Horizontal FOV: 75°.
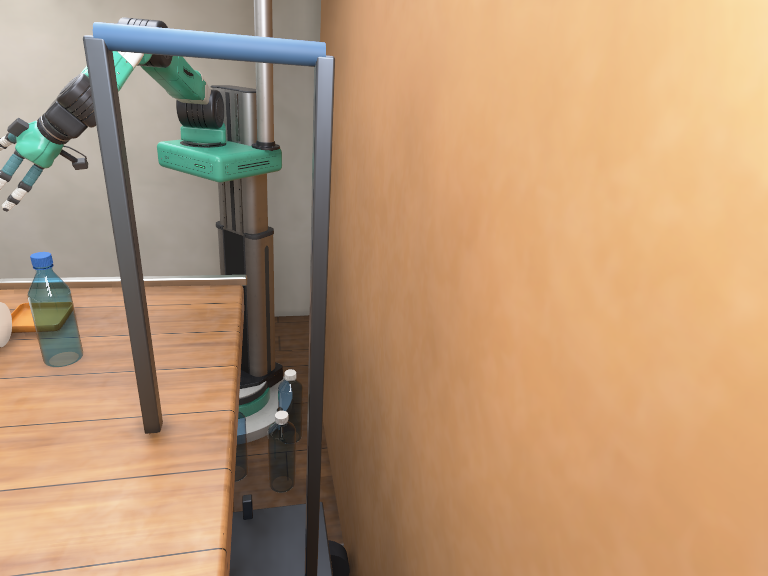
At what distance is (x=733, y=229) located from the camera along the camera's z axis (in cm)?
24.0

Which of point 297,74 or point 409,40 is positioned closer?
point 409,40

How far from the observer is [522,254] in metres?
0.437

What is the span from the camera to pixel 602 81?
1.081 ft

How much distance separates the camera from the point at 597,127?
33.5cm

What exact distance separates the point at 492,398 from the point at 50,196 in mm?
2479

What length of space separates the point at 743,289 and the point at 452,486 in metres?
0.459

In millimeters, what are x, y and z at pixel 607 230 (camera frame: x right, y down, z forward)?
(146, -37, 328)

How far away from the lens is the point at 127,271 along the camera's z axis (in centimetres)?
70.9

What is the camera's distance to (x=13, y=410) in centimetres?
85.6

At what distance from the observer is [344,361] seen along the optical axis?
1451mm

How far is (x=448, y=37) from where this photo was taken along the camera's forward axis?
0.596 m

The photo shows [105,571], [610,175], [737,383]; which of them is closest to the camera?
[737,383]

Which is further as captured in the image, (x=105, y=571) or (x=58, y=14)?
(x=58, y=14)

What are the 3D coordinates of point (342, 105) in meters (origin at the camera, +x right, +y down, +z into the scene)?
(-0.114, -0.500, 1.380)

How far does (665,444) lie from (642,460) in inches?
0.93

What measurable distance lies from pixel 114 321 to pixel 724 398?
1185mm

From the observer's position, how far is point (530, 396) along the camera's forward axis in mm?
429

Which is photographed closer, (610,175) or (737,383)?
(737,383)

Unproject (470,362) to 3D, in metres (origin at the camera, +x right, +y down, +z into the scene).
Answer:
(0.095, 0.082, 0.553)

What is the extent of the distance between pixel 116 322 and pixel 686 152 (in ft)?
3.836

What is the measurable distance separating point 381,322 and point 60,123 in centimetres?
70.8

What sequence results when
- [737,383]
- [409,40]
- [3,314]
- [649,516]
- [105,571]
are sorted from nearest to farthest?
[737,383]
[649,516]
[105,571]
[409,40]
[3,314]
